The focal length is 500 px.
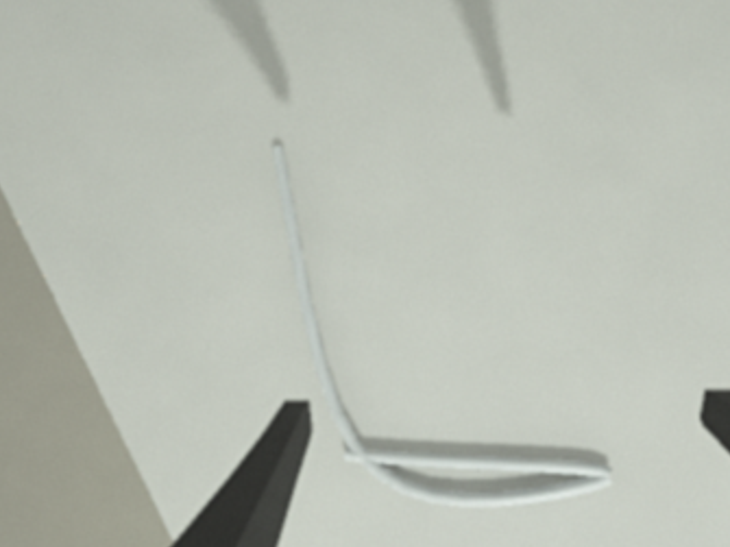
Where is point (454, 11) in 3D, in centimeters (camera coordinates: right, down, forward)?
(5.4, -15.0, 30.3)

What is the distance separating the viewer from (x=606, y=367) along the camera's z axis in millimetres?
232

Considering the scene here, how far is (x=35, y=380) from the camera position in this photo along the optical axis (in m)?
1.277

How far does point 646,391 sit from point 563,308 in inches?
2.20

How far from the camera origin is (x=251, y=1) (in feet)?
1.108

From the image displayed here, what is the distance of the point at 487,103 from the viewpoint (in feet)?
0.930

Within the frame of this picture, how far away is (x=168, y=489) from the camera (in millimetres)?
268

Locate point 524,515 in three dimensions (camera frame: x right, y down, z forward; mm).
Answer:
(76, 117, 223)

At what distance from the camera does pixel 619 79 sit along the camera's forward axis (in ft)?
0.883

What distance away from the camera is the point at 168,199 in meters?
0.314

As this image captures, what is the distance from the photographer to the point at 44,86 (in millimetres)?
357

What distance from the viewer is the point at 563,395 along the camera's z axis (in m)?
0.233

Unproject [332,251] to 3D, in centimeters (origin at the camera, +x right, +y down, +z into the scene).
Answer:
(-1.7, -1.1, 28.2)
